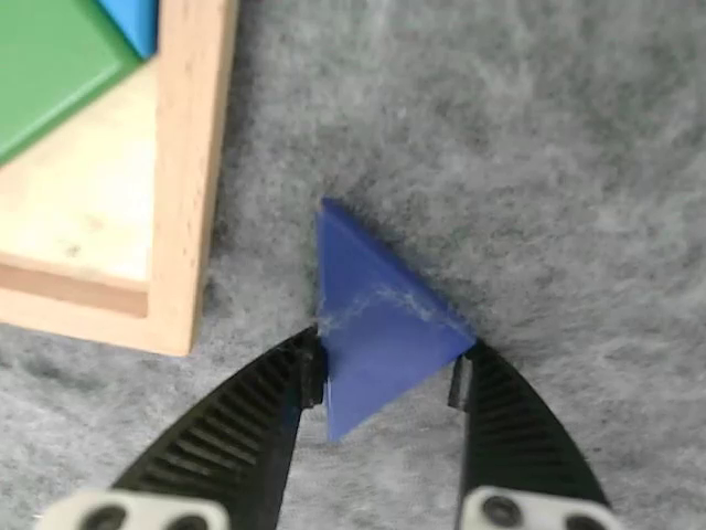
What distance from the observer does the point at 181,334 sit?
11.6 centimetres

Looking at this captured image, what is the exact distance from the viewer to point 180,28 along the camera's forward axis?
86 millimetres

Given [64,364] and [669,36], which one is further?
[64,364]

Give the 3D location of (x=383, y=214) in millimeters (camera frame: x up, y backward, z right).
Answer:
(10, -110, 8)

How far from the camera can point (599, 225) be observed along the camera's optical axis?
10.7cm

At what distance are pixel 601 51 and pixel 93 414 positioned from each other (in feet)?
0.513

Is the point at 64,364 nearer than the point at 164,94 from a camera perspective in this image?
No

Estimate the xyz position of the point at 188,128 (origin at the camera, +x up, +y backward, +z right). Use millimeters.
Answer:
(24, -94, -30)

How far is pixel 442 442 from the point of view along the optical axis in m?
0.145

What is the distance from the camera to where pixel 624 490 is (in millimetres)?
151

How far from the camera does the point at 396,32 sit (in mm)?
91

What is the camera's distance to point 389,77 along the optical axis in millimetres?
95

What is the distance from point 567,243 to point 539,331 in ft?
0.081

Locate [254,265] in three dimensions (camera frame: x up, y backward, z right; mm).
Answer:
(-1, -119, -22)

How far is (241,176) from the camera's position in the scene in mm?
107

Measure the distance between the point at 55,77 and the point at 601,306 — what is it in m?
0.123

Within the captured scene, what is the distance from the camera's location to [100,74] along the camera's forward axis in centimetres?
9.0

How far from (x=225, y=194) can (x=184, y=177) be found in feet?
0.042

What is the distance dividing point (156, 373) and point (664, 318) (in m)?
0.130
